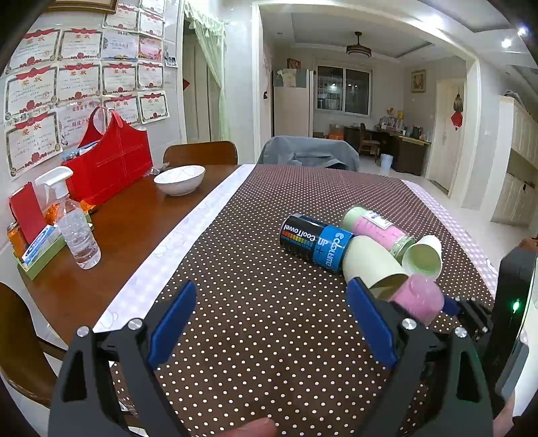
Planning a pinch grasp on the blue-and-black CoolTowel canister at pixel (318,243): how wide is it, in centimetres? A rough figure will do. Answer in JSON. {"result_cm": 6}
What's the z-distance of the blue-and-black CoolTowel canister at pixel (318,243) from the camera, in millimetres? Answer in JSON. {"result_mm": 295}
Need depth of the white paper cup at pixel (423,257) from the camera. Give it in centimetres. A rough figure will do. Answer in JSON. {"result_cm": 28}
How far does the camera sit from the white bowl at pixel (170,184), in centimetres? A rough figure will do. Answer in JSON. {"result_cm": 53}
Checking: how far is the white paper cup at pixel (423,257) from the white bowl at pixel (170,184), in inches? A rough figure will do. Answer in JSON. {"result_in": 24}
